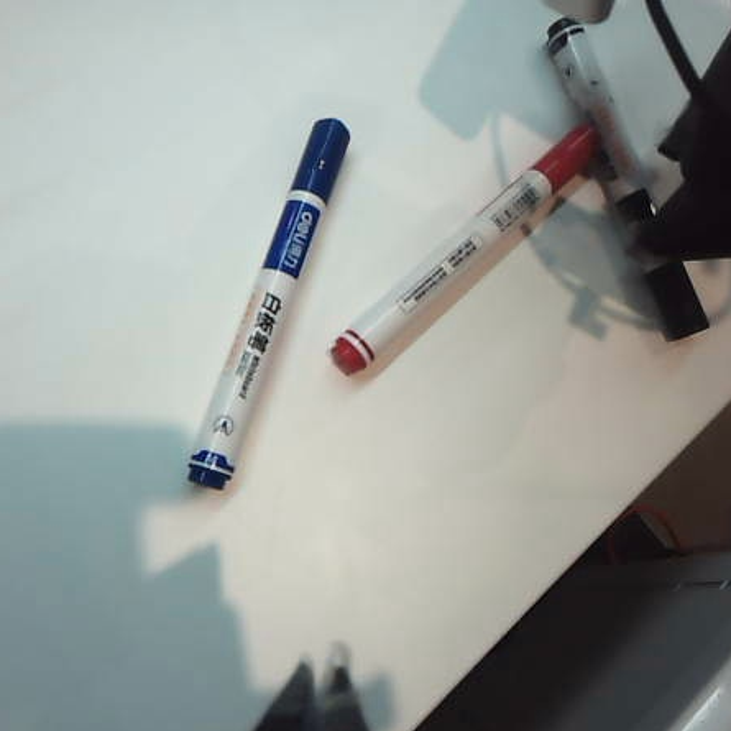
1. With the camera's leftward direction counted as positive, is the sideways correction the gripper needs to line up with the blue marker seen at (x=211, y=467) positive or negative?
positive
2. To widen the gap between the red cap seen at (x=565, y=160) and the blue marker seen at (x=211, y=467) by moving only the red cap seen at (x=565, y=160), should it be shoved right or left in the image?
right
